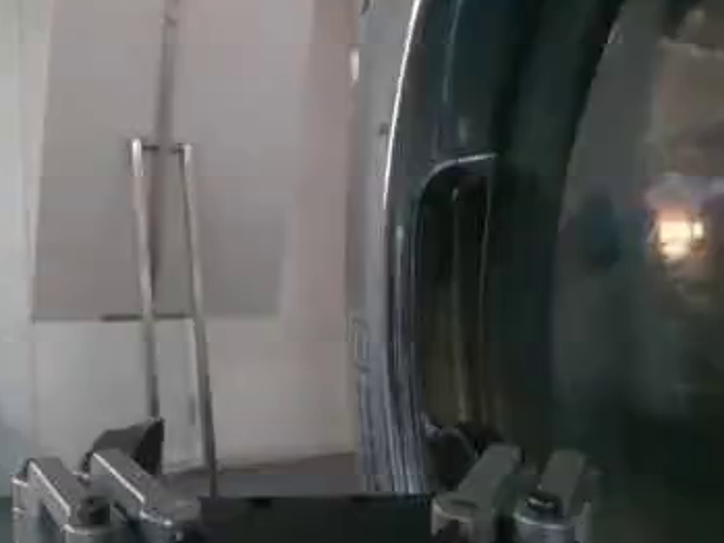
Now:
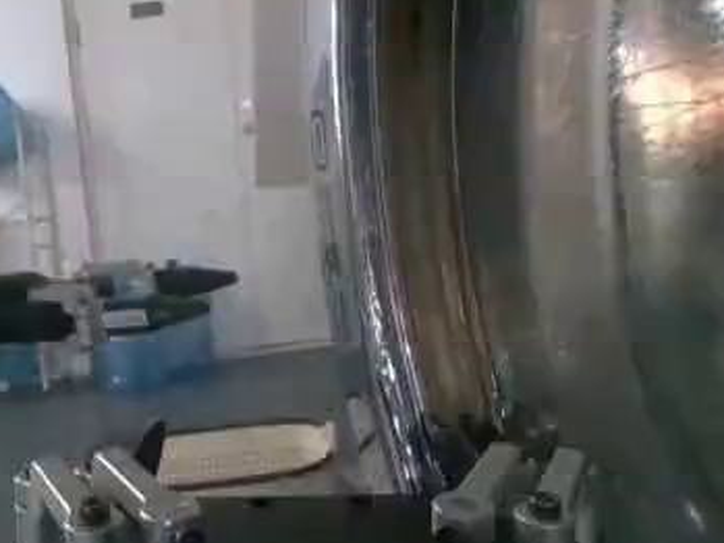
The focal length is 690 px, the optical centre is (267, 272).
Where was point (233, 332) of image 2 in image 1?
[5, 466]
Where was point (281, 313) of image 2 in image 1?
[61, 445]
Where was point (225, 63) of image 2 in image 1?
[19, 180]
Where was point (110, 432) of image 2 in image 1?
out of view
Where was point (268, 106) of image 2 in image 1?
[50, 237]
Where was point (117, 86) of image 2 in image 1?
out of view
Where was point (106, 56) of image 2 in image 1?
out of view
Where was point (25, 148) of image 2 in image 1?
out of view
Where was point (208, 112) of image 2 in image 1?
out of view
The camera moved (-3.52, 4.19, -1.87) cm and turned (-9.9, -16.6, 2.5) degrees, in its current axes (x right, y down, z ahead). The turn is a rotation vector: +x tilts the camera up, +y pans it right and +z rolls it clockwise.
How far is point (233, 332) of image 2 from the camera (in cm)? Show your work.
Match in image 1: (5, 466)
Lens distortion: small
Corrected for the turn = (5, 466) rotated by (9.9, 16.6, -2.5) degrees = (227, 340)
Shift in y = 340 - 332 = 8 px, too small to triangulate
Depth by eye ≈ 333.5 cm
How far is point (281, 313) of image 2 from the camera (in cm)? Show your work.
Match in image 1: (61, 445)
Lens distortion: small
Corrected for the turn = (61, 445) rotated by (9.9, 16.6, -2.5) degrees = (274, 321)
Shift in y = 321 - 313 = 8 px, too small to triangulate
Depth by eye ≈ 335.5 cm
